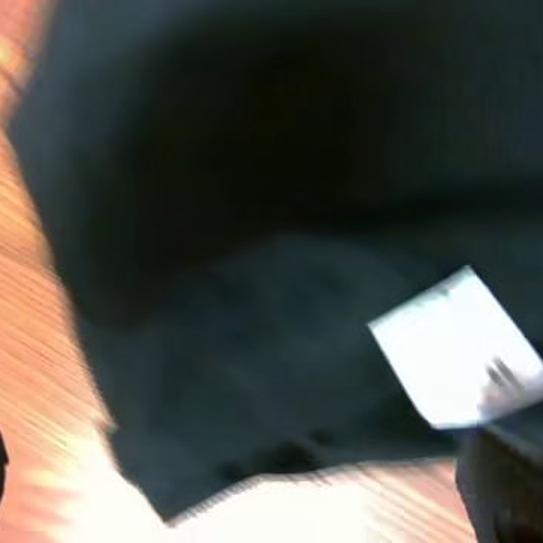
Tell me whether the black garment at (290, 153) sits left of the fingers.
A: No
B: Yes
A
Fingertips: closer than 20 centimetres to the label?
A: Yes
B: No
A
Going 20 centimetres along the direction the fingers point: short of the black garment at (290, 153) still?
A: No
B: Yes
A
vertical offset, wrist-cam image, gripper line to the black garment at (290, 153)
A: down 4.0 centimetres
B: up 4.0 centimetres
B
